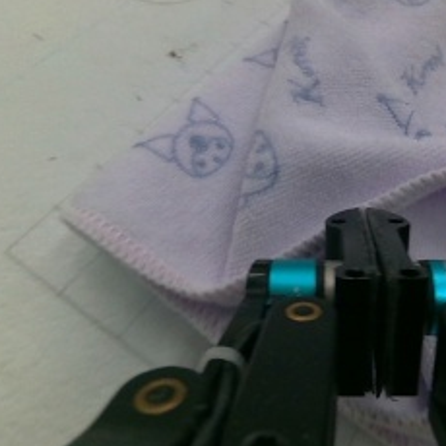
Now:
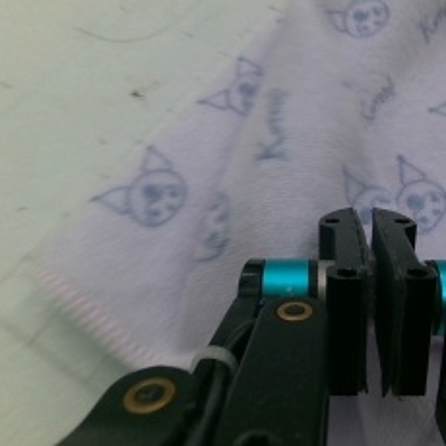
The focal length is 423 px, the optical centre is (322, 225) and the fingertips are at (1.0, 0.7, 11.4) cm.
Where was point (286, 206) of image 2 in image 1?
[334, 163]
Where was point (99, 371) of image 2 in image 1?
[133, 327]
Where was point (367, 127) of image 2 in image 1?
[417, 91]
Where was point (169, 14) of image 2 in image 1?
out of view
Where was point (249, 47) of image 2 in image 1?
[289, 17]
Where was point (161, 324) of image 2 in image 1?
[207, 274]
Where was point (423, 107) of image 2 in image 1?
out of view
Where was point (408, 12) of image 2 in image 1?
out of view
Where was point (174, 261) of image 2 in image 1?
[220, 213]
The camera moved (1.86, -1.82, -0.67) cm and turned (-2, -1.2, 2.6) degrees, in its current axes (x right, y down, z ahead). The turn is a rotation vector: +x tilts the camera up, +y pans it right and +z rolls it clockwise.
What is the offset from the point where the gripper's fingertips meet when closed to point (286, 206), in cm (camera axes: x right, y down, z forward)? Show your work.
Same point in image 1: (334, 163)
Lens distortion: small
Corrected for the turn = (334, 163) rotated by (2, 1.2, -2.6) degrees = (340, 147)
Disparity in y = 147 − 206 = -59 px
Pixels from centre = 147 − 225 = -78 px
Depth = (focal length × move down − pixels from centre × move ahead) / disparity = (423 × (-1.82) − (-78) × (-0.67)) / (-59) = (-769.86 − 52.26) / (-59) = -822.12 / (-59) = 13.9 cm
Right of the camera = (x − centre x) × depth / focal length = (286 − 322) × 13.9 / 423 = -1.2 cm
Down from the camera = (y − centre y) × depth / focal length = (206 − 225) × 13.9 / 423 = -0.6 cm
Offset = (right, down, depth) − fingertips = (-1.2, -0.6, 13.9) − (1.0, 0.7, 11.4) = (-2.2, -1.3, 2.5) cm
Would closing now pinch that exact spot? no
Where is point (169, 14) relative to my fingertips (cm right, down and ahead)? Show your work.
Same point in image 1: out of view, so can't triangulate
Depth by eye ≈ 20.5 cm
Right of the camera = (x − centre x) × depth / focal length = (169 − 322) × 20.5 / 423 = -7.4 cm
Down from the camera = (y − centre y) × depth / focal length = (14 − 225) × 20.5 / 423 = -10.2 cm
Offset = (right, down, depth) − fingertips = (-7.4, -10.2, 20.5) − (1.0, 0.7, 11.4) = (-8.4, -10.9, 9.1) cm
Would closing now pinch that exact spot? no
